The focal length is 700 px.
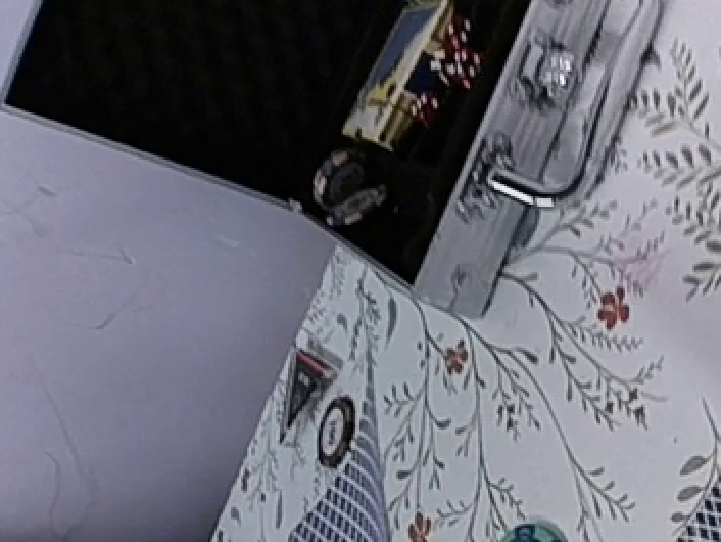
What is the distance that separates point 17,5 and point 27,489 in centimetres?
39.7

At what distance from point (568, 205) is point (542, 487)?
10.4 cm

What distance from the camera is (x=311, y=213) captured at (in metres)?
0.431

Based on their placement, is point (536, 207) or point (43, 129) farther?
point (43, 129)

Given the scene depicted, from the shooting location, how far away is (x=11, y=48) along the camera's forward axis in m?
0.422

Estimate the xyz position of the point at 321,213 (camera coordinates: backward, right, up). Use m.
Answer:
(-0.421, -0.023, 0.035)

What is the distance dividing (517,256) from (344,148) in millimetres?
184

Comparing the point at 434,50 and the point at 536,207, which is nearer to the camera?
the point at 536,207

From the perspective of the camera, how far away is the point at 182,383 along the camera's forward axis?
21.59 inches

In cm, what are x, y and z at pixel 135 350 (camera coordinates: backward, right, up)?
(-52.8, -17.7, -6.1)

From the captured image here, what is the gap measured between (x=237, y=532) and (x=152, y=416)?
13.2 cm

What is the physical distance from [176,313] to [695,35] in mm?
421

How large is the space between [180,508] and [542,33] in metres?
0.509

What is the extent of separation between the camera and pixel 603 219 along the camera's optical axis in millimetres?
232

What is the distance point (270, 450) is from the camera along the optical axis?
461 mm

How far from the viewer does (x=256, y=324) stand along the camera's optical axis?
1.792 ft

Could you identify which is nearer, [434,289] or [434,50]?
[434,289]

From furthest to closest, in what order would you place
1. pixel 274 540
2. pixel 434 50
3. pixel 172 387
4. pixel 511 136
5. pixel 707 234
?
1. pixel 172 387
2. pixel 274 540
3. pixel 434 50
4. pixel 511 136
5. pixel 707 234

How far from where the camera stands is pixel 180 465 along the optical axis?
1.884ft

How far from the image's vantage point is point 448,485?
0.870ft

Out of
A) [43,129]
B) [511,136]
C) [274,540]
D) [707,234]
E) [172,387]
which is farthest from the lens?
[172,387]

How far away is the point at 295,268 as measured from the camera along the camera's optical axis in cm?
53.7

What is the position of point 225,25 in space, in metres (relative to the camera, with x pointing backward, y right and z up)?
(-0.409, -0.084, 0.152)
